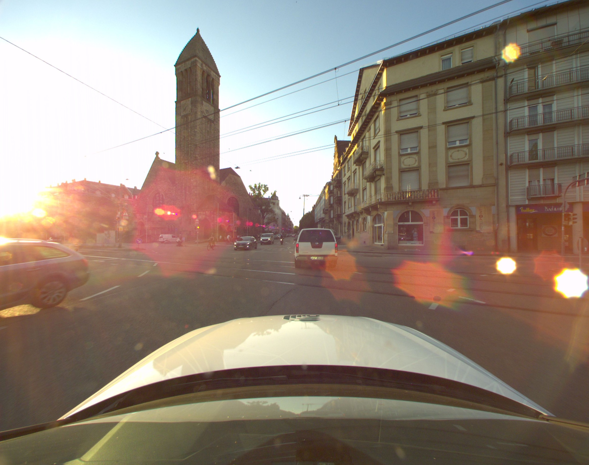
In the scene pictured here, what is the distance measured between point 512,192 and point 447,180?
4737mm

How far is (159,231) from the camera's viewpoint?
51.7m

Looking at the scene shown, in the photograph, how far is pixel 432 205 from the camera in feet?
66.7

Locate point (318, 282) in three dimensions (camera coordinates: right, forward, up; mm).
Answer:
(636, 7045, -1620)

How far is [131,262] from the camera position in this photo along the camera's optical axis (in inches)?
495

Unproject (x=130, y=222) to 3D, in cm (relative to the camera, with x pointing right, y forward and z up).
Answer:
(-4491, 5870, 229)

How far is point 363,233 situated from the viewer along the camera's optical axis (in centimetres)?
3029

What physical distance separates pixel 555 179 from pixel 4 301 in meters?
28.9

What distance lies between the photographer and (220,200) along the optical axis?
5107cm

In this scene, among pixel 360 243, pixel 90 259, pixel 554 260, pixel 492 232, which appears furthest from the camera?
pixel 360 243

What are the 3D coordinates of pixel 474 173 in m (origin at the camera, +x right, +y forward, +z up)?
(15.21, 19.03, 4.90)

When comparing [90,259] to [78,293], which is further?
[90,259]

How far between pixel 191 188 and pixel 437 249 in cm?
4748

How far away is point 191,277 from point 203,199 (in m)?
46.5

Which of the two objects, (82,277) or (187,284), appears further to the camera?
(187,284)

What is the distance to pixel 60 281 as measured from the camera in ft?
16.2

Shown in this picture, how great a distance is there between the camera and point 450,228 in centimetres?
1969

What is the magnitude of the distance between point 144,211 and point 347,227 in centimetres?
5090

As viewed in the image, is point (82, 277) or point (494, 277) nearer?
point (82, 277)

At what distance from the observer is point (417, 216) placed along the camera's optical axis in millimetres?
21065

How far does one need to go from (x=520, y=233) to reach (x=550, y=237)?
241cm

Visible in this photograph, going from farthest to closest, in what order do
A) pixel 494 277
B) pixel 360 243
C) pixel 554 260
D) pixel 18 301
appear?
1. pixel 360 243
2. pixel 554 260
3. pixel 494 277
4. pixel 18 301

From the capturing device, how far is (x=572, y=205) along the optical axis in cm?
1688
